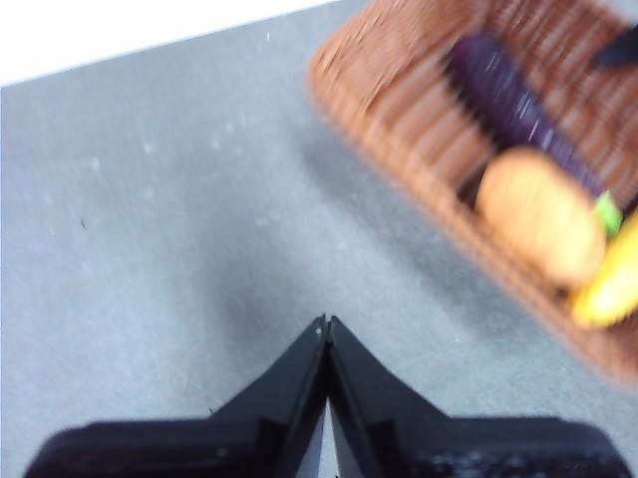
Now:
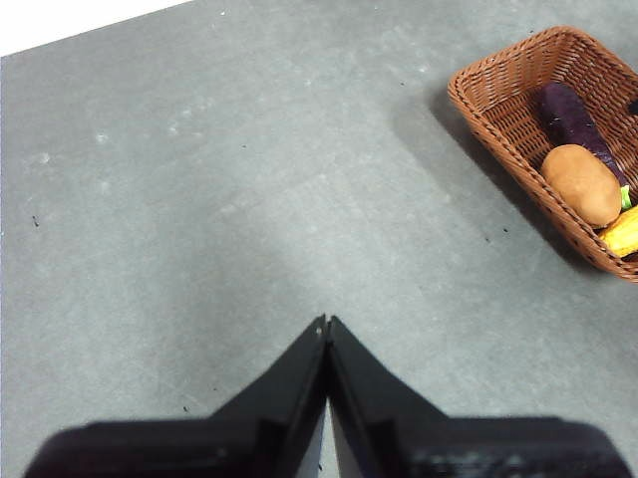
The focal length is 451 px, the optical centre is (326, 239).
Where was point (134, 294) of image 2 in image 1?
[169, 297]
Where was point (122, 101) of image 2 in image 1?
[169, 115]
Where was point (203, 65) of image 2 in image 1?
[247, 85]
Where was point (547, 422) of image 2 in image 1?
on the gripper
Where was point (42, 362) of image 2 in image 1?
[80, 356]
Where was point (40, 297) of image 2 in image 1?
[83, 294]
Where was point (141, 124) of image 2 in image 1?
[185, 138]
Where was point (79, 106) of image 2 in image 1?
[129, 118]
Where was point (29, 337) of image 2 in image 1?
[70, 331]
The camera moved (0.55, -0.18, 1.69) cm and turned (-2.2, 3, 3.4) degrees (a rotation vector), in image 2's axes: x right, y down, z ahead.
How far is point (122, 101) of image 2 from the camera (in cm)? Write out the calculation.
In image 1: (169, 115)
Lens distortion: small
Corrected for the turn = (169, 115) rotated by (2.2, -3, -3.4) degrees = (132, 104)
Parallax in x = 132 - 122 = 10 px
Pixels from centre = 132 - 326 = -194 px
Depth = (focal length * move right - pixels from centre * move ahead) / parallax = (451 * 0.55 - (-194) * 1.69) / 10 = (248.05 - (-327.86)) / 10 = 575.91 / 10 = 57.6 cm
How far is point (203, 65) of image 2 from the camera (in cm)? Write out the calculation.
In image 1: (247, 85)
Lens distortion: small
Corrected for the turn = (247, 85) rotated by (2.2, -3, -3.4) degrees = (211, 69)
Parallax in x = 211 - 203 = 8 px, too small to triangulate
Depth by eye: about 60.8 cm
